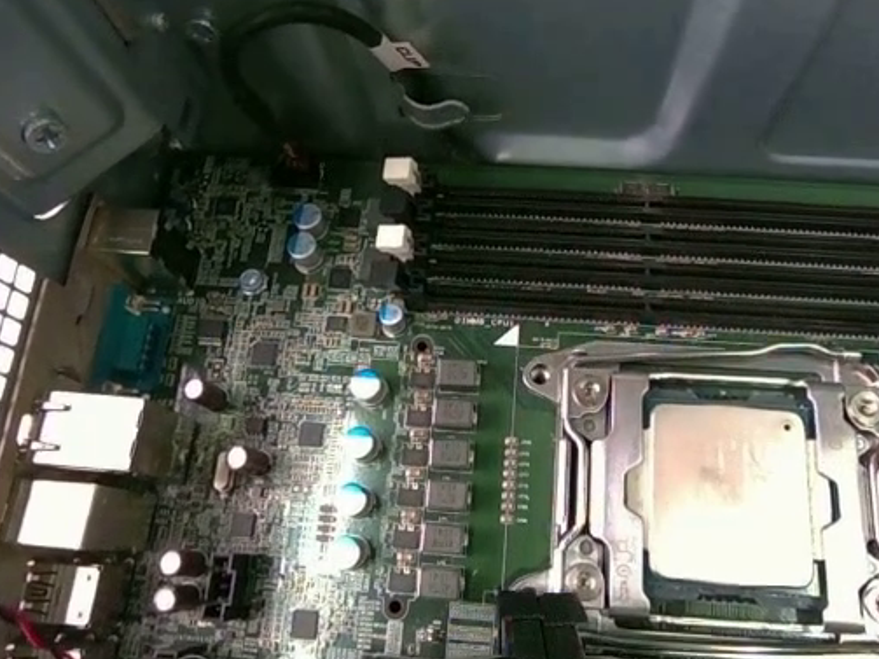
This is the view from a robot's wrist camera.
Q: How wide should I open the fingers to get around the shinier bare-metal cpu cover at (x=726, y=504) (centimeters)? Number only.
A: 4.4
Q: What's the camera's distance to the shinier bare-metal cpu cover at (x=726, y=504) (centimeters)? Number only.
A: 16.5
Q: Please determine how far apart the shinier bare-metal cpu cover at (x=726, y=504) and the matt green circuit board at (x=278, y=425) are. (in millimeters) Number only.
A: 115
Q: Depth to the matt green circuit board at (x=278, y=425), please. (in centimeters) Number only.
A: 18.2
